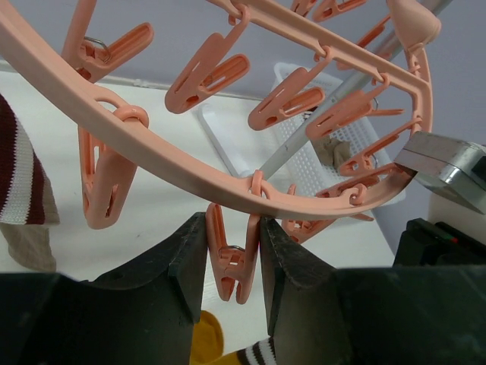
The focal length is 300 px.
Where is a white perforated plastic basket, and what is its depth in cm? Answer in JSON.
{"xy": [313, 176], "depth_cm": 64.8}
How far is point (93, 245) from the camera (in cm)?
37.6
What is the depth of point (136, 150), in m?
0.098
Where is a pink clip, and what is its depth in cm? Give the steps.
Pixel: (203, 77)
Edges: (198, 50), (234, 81)
Size in pixels = sqrt((234 - 198)**2 + (81 - 50)**2) = 48 px
Real size ~ 2.7 cm
Depth = focal length * real size / size in pixels = 300 * 2.7 / 48 = 16.9 cm
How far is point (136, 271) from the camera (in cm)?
7.2
